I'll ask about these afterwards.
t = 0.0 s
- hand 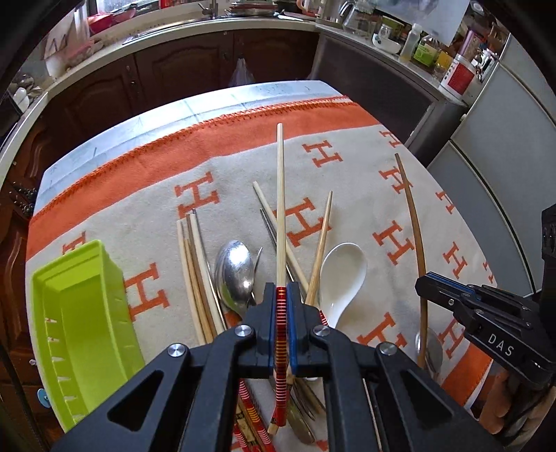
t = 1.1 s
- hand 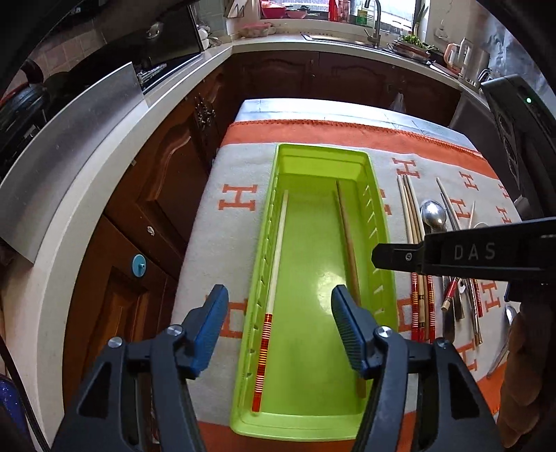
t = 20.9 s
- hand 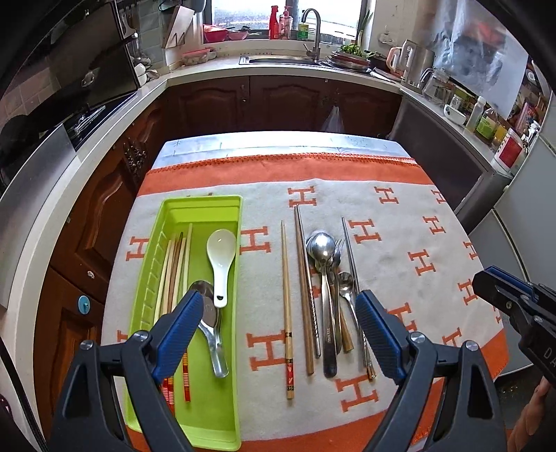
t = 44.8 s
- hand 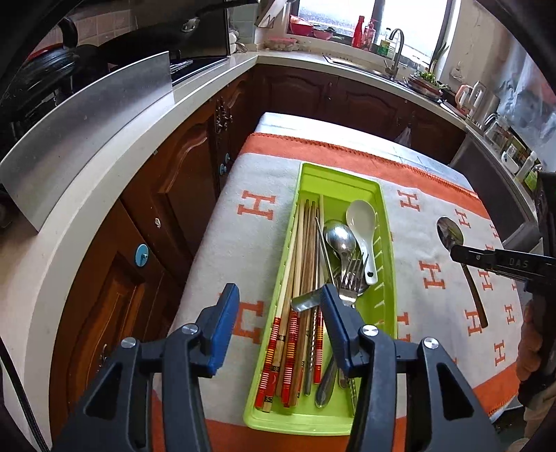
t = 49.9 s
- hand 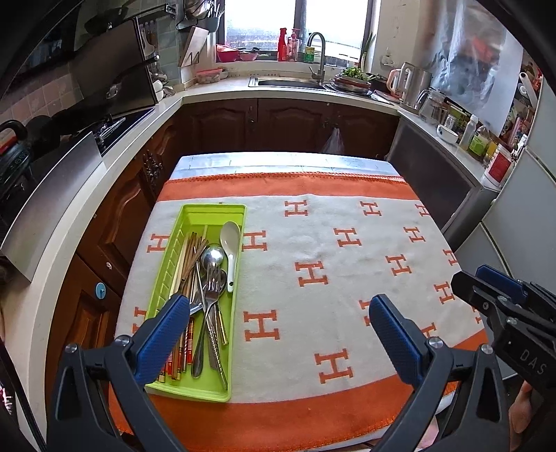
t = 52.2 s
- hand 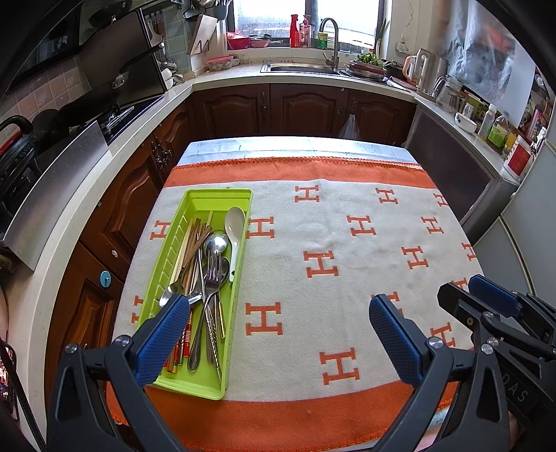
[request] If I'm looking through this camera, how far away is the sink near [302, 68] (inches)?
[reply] 36.9
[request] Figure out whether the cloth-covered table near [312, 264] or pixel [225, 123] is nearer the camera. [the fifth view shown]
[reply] cloth-covered table near [312, 264]
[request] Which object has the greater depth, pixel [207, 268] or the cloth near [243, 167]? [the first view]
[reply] cloth near [243, 167]
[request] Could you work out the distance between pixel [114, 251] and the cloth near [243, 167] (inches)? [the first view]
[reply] 6.9
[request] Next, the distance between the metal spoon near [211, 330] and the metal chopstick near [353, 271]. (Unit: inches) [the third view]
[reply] 7.6
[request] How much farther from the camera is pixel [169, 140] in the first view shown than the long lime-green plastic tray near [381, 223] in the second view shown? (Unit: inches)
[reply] 2.4
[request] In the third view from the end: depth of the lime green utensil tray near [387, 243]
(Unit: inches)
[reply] 8.4
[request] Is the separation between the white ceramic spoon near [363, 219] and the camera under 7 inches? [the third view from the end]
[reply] No
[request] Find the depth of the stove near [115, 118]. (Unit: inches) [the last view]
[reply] 19.3
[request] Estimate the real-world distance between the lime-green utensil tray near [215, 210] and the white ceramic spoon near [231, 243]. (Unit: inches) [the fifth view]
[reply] 2.7
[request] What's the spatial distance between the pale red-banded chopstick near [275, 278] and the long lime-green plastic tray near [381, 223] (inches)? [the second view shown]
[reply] 4.6
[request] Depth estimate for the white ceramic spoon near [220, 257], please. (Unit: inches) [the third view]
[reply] 10.3
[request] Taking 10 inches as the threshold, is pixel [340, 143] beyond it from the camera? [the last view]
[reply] Yes
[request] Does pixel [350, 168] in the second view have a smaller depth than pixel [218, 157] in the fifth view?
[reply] Yes
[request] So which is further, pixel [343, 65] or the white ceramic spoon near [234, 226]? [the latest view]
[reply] pixel [343, 65]
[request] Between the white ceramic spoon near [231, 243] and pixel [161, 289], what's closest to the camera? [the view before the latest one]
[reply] pixel [161, 289]
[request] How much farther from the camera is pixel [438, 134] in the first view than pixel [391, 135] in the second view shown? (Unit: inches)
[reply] 4.4
